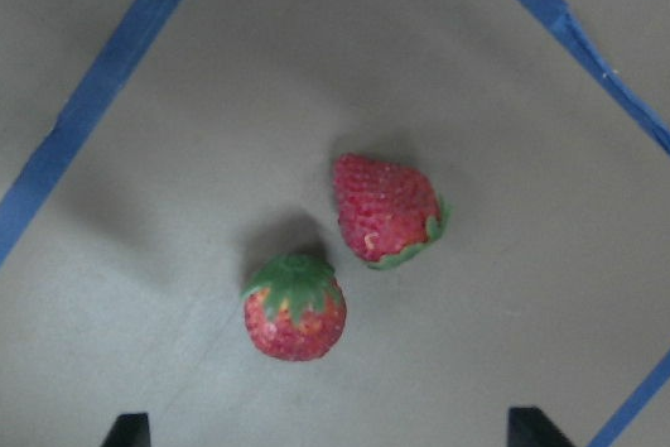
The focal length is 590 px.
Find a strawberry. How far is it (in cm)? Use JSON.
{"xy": [294, 298], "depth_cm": 16.7}
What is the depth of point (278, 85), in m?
0.174
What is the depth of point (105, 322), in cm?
18.4
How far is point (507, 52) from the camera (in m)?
0.185
